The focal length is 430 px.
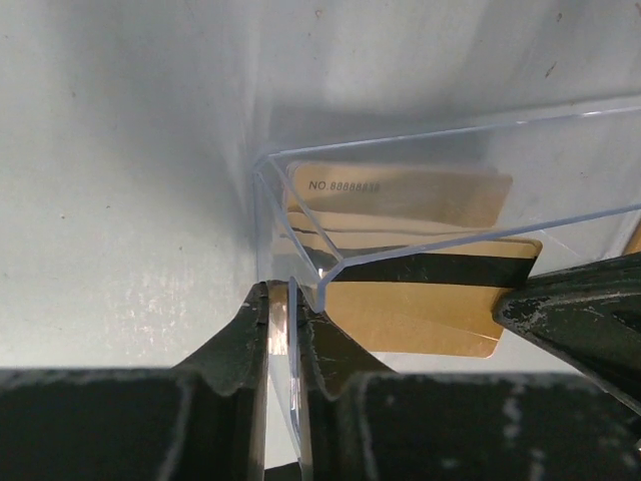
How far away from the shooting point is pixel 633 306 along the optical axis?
13.3 cm

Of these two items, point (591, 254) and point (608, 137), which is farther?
point (591, 254)

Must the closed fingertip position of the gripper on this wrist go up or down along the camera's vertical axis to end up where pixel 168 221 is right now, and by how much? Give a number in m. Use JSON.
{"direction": "up", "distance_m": 0.025}

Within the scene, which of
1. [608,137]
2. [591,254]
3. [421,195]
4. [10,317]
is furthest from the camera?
[591,254]

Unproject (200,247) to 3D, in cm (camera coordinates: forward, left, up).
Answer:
(14.4, 4.1, -0.2)

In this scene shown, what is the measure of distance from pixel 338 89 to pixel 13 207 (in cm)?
10.1

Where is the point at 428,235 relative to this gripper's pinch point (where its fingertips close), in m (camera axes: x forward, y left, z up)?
(0.023, -0.054, 0.021)

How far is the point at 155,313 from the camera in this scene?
0.499 ft

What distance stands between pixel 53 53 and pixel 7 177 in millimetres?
36

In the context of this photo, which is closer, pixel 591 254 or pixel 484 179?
pixel 484 179

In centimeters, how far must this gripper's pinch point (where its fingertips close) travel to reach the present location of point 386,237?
4.3

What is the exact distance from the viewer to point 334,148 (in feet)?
0.473

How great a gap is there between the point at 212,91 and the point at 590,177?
6.89 inches

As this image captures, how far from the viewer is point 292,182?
14.2 centimetres

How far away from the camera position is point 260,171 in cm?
13.8

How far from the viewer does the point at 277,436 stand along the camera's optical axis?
8.75 inches

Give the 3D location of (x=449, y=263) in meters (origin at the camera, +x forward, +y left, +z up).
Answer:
(0.147, -0.043, -0.008)

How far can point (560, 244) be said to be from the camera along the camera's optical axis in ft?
0.732

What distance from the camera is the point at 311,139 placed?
139mm

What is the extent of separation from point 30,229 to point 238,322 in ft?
0.228

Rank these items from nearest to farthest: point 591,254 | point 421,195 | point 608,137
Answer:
point 421,195
point 608,137
point 591,254

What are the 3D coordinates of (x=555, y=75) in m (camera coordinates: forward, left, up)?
(0.164, -0.086, 0.061)

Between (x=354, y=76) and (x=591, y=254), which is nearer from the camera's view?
(x=354, y=76)

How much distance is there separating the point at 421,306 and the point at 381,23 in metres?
0.092

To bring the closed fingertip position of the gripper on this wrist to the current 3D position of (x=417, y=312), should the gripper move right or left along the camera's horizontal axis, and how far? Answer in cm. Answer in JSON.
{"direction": "right", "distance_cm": 4.6}

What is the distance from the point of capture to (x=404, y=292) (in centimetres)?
15.0
